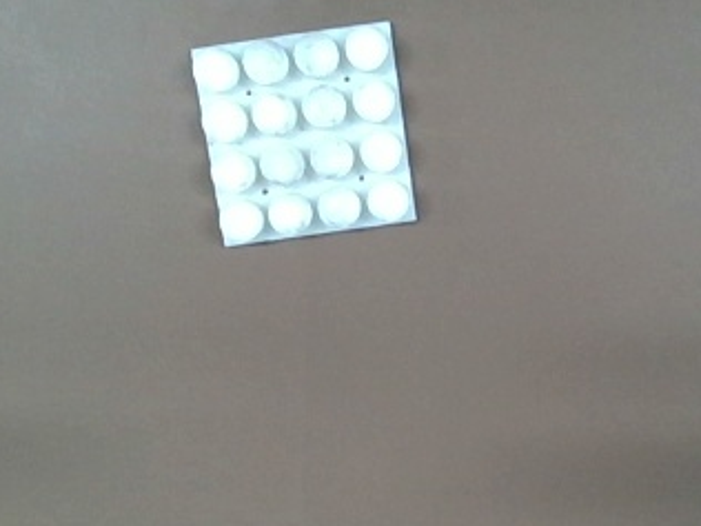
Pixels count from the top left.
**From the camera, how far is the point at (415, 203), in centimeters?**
57.0 cm.

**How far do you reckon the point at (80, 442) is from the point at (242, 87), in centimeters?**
26.8 cm.

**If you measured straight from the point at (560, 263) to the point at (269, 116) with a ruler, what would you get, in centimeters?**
21.2 cm.

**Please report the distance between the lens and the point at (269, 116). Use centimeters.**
55.5 cm.

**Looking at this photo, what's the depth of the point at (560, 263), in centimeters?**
56.7 cm.

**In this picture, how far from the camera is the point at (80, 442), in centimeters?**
60.4 cm.

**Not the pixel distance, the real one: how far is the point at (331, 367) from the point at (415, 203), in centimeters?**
12.5 cm.

